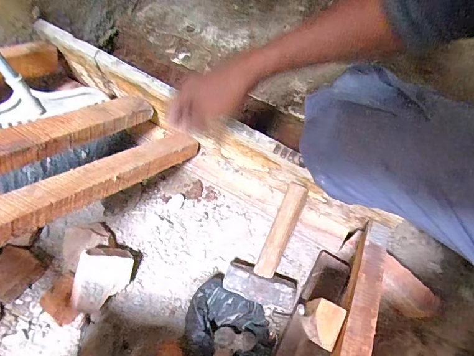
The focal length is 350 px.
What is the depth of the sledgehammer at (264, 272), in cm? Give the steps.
Edges: (303, 185), (254, 301)
True size across the view ≈ 22.4 cm
Size in the image = √((303 - 254)² + (301 - 185)²) = 126 px
Depth = focal length × true size / size in the image = 350 × 22.4 / 126 = 62.2 cm
